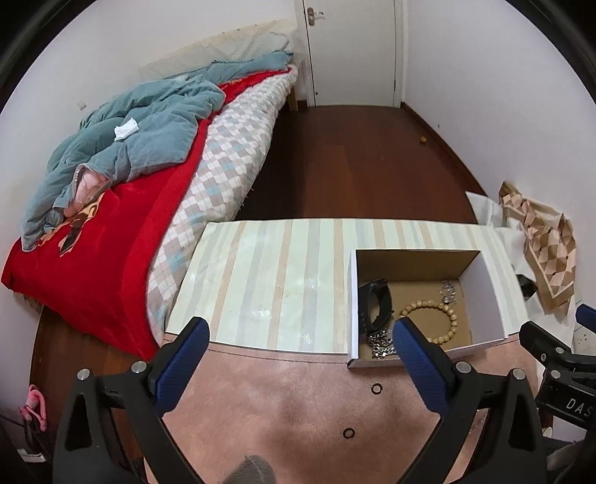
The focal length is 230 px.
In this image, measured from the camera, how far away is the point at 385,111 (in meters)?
1.747

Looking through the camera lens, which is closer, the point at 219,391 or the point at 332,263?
the point at 219,391

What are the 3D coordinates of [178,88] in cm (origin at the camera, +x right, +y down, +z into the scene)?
(-48.4, -65.4, 63.6)

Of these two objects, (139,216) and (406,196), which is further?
(406,196)

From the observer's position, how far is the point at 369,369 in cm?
23.2

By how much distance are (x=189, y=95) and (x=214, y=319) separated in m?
0.828

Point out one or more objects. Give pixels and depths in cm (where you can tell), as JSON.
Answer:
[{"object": "striped cover", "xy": [280, 268], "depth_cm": 32.7}, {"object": "silver chain link bracelet", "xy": [380, 344]}, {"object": "wooden bead bracelet", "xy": [432, 320]}, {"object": "black wristband", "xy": [379, 302], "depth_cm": 28.0}, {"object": "open cardboard box", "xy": [488, 294], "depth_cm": 20.3}]

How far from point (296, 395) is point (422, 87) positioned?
2.093 m

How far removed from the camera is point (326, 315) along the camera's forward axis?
0.918ft

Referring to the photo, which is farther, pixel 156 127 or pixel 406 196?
pixel 406 196

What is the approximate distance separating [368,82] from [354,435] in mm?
2397

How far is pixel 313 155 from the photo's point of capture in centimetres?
130.5

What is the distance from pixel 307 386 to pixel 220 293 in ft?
0.575

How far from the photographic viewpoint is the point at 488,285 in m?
0.205

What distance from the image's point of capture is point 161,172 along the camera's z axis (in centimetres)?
45.8

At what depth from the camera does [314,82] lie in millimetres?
1696

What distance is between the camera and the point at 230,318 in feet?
0.944

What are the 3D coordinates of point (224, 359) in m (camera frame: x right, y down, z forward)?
(-0.095, 0.135, 0.255)
